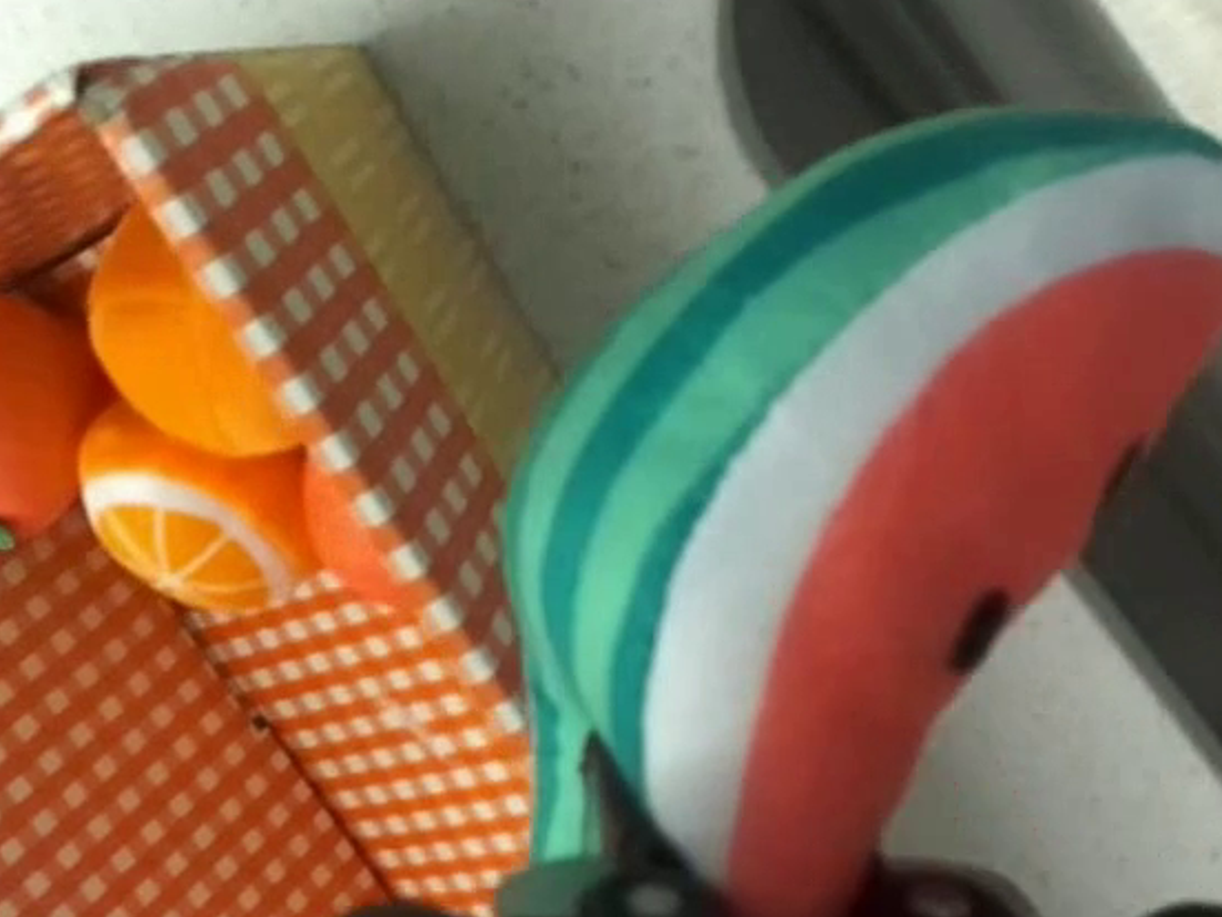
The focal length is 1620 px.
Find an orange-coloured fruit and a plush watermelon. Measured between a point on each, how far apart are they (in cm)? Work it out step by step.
Orange-coloured fruit: pixel (195, 514), depth ~ 34.3 cm
Plush watermelon: pixel (844, 430), depth ~ 12.1 cm
Gap across the image ~ 7.6 cm
Depth gap = 34.3 - 12.1 = 22.2 cm
Distance = sqrt(gap across the image**2 + depth gap**2) = sqrt(7.6**2 + 22.2**2) = 23.5 cm
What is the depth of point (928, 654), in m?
0.130
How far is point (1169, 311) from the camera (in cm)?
12.7
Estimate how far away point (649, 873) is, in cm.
13.0
